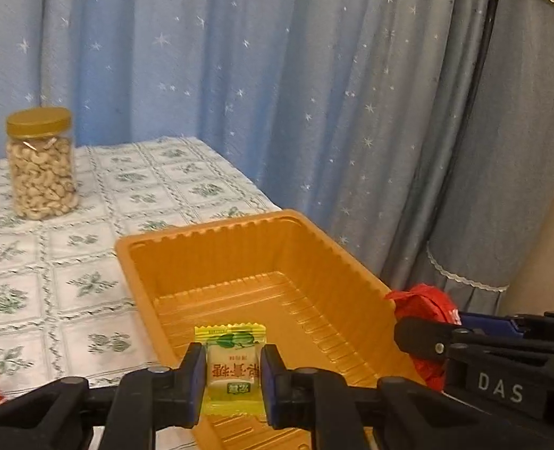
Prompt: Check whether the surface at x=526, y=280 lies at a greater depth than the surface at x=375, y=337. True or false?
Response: true

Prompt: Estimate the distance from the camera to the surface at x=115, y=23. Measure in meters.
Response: 0.699 m

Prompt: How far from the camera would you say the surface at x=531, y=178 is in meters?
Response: 1.043 m

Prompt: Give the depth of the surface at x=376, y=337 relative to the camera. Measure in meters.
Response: 0.350 m

